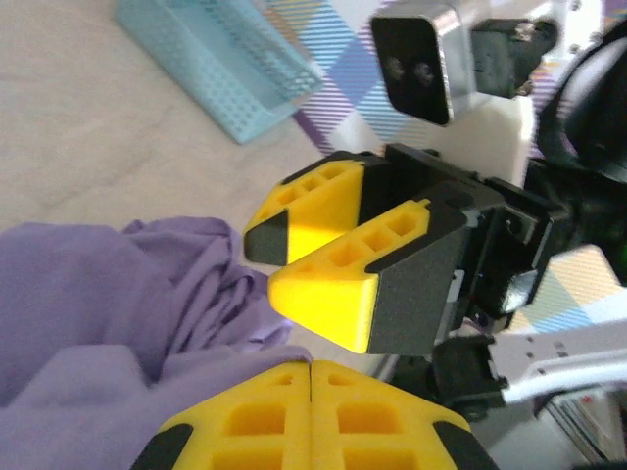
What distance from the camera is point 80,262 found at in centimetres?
31.1

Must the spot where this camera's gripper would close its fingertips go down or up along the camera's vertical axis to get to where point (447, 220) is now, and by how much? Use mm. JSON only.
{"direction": "up", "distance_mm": 40}

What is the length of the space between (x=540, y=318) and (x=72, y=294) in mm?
740

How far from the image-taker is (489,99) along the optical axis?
0.14 metres

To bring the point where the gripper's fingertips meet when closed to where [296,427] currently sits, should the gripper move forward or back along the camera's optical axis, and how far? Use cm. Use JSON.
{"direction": "back", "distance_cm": 3.0}

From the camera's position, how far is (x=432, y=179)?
6.39 inches

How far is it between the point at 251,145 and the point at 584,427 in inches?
34.54

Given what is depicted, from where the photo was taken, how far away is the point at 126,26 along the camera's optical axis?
0.56 m

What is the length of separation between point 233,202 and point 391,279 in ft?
1.39

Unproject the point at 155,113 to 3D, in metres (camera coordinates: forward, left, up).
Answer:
(0.516, 0.206, 0.166)

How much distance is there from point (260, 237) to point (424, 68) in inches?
3.56

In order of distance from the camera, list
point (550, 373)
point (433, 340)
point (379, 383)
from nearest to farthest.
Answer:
point (379, 383)
point (433, 340)
point (550, 373)

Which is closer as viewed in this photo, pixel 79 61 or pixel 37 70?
pixel 37 70

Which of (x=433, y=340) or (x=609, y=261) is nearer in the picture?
(x=433, y=340)

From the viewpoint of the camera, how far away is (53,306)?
0.936 ft

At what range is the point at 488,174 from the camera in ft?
0.55

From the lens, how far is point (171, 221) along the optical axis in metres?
0.42

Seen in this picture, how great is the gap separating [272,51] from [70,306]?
567 mm

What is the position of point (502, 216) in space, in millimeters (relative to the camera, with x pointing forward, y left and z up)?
(140, -71, 7)

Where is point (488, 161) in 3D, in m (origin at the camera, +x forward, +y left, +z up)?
(0.166, -0.078, 0.033)

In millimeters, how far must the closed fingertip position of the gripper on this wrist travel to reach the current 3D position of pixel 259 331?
297

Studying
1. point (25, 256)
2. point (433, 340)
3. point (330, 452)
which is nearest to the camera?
point (330, 452)

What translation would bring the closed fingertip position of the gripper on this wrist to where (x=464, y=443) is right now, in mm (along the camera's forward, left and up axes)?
(-35, -23, 4)

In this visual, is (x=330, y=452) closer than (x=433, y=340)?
Yes

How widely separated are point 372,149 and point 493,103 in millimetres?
611

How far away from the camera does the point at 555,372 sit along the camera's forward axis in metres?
0.38

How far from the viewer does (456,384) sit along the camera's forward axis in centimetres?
41.3
